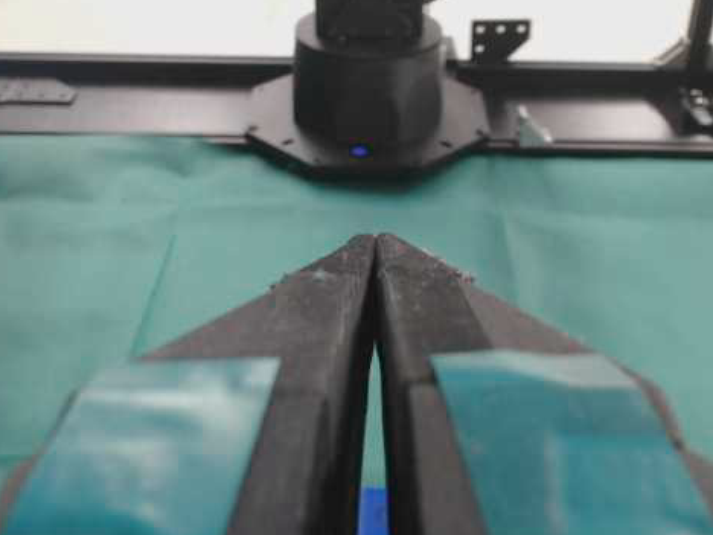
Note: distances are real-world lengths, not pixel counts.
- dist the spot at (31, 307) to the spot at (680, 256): 435 millimeters.
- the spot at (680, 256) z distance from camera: 671 millimeters.
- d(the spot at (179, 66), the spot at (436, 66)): 280 millimeters.
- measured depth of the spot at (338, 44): 739 millimeters.
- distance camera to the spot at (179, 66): 915 millimeters.
